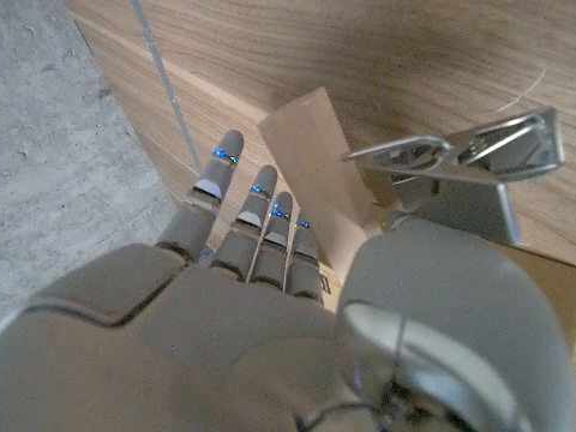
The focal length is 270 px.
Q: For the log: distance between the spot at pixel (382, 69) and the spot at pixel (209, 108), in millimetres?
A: Approx. 196 mm.
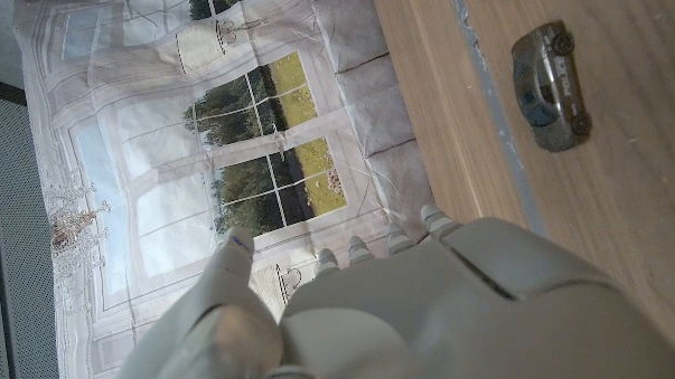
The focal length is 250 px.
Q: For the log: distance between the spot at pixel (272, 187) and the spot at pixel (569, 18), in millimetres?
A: Approx. 447 mm.
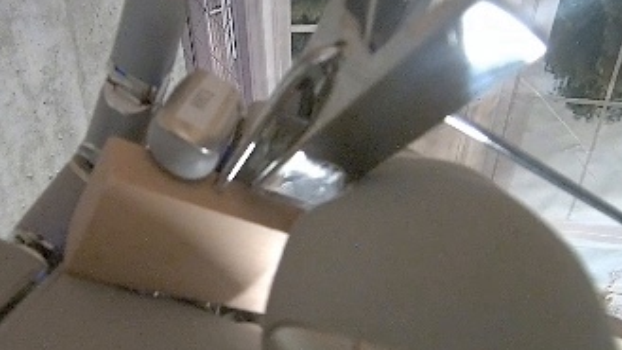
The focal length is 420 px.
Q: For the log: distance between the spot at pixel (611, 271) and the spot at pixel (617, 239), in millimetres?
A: Approx. 67 mm.
